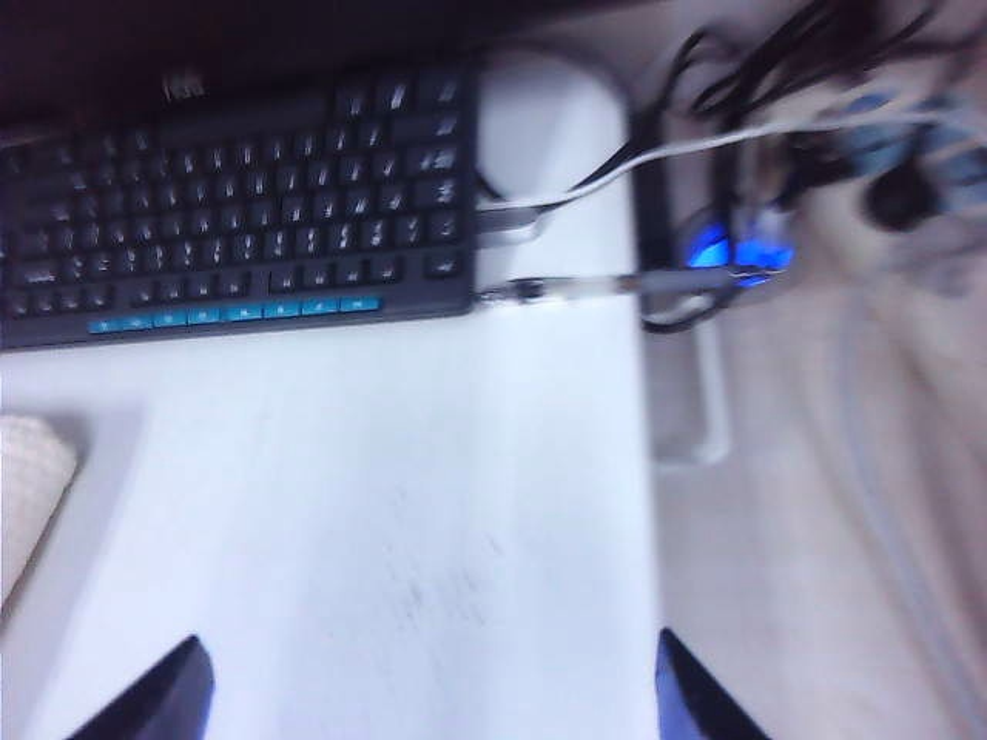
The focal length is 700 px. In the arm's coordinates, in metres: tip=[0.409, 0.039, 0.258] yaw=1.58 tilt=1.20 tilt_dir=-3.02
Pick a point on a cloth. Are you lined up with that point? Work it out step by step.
Cloth: at (30, 495)
Going straight down, the gripper lands: below the picture
Error right in the picture ≈ -0.269 m
Error up in the picture ≈ 0.117 m
Picture right, in the arm's axes = (cos(yaw), sin(yaw)) = (cos(1.58), sin(1.58)) = (-0.009, 1.000)
Picture up, in the arm's axes = (-sin(yaw), cos(yaw)) = (-1.000, -0.009)
Move = error right * picture right + error up * picture up = -0.269 * (-0.009, 1.000) + 0.117 * (-1.000, -0.009) = (-0.115, -0.270) m
Goal = tip + move = (0.409, 0.039) + (-0.115, -0.270) = (0.294, -0.231) m
Length of the move = sqrt((-0.115)^2 + (-0.270)^2) = 0.293 m
Lined up (within 0.02 m)? 0.293 >= 0.02, so no
